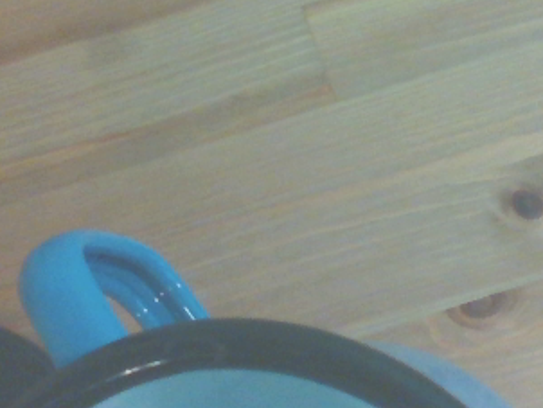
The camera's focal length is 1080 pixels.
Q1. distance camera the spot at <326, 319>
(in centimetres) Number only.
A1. 41.6

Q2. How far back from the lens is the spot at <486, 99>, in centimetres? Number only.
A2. 43.6

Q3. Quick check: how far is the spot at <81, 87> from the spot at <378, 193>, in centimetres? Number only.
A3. 13.0

